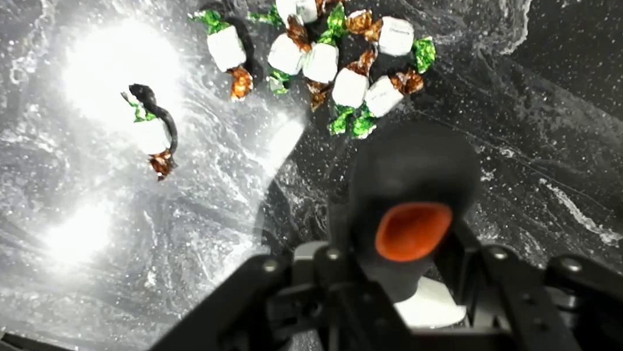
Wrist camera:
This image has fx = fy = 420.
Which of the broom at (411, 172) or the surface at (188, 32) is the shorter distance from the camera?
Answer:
broom at (411, 172)
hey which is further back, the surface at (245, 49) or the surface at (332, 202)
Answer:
surface at (332, 202)
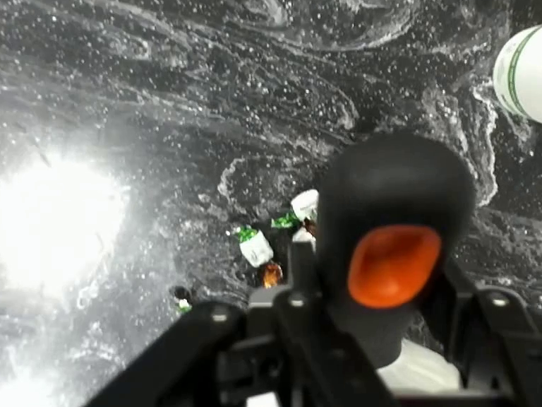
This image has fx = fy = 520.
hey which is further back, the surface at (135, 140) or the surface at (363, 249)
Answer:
surface at (135, 140)
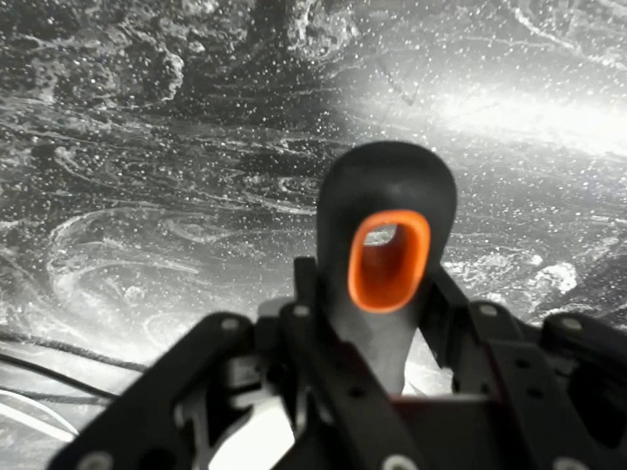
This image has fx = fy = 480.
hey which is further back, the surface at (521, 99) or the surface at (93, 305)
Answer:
surface at (93, 305)
